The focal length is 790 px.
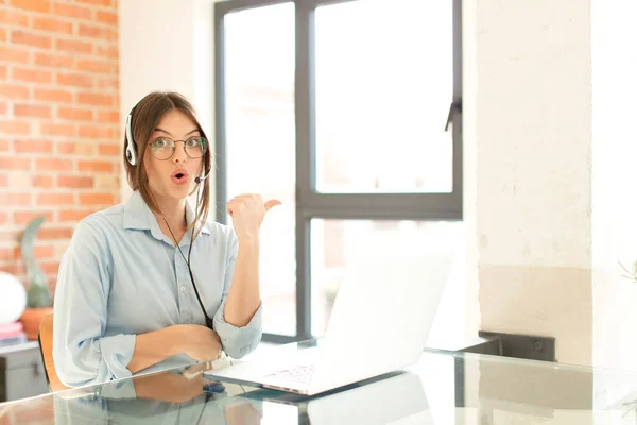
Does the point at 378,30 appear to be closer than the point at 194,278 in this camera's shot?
No

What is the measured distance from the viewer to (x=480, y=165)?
2.45 meters

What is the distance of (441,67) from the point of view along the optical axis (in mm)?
3113

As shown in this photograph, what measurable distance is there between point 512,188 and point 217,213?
5.59 feet

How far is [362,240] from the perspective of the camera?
340cm

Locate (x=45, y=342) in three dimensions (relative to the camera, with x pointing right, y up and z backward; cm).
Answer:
(-71, -34, -206)

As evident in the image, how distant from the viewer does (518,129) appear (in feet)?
7.73

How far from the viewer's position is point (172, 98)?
2.04 m

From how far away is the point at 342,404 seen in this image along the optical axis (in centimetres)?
126

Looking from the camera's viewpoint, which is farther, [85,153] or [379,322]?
[85,153]

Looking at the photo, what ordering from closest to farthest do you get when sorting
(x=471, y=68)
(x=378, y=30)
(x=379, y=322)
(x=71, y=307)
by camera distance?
(x=379, y=322)
(x=71, y=307)
(x=471, y=68)
(x=378, y=30)

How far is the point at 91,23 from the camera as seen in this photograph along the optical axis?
12.3ft

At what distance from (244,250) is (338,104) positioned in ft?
5.47

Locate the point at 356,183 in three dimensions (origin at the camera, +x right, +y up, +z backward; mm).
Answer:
(162, 125, -3391)

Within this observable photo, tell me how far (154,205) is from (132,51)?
1990 millimetres

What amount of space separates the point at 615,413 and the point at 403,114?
218cm

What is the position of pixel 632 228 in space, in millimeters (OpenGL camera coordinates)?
(938, -49, -2365)

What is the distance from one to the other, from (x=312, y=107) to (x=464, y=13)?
0.86m

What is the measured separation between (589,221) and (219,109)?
6.63 ft

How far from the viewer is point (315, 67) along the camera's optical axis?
11.4ft

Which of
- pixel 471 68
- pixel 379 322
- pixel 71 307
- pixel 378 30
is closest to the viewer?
pixel 379 322

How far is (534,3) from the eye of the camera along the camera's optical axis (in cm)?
232

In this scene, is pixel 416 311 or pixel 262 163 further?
pixel 262 163
